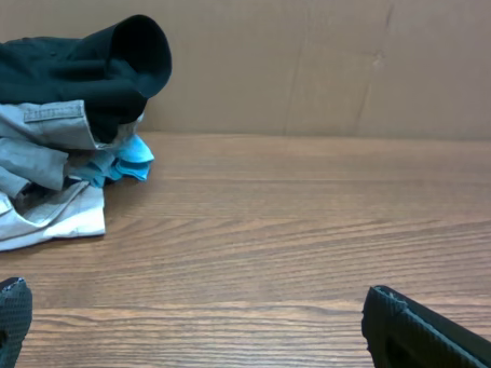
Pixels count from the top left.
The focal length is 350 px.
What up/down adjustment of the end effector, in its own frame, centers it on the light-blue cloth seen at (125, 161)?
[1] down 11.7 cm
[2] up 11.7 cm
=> 1
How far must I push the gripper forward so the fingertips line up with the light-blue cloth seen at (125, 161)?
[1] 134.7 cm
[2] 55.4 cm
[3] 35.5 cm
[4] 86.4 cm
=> 3
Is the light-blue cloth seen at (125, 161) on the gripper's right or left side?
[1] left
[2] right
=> 1
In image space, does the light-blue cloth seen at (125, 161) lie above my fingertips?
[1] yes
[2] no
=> 1
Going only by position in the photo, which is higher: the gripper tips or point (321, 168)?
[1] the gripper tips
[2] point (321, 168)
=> 2
